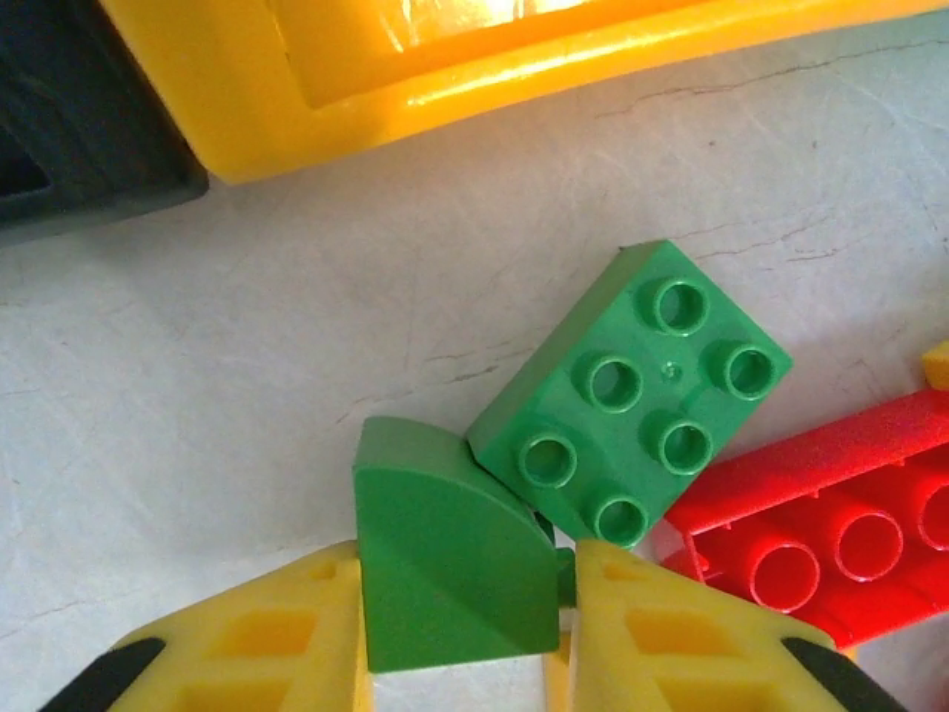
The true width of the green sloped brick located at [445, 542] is 2.6 cm.
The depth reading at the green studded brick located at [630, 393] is 9.3 cm.
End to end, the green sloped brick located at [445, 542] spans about 3.7 cm.
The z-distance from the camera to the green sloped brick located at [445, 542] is 8.3 cm.
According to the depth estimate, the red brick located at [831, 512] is 10.0 cm from the camera.
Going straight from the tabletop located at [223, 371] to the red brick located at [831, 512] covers 11.2 cm.
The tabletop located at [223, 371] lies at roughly 10.8 cm from the camera.
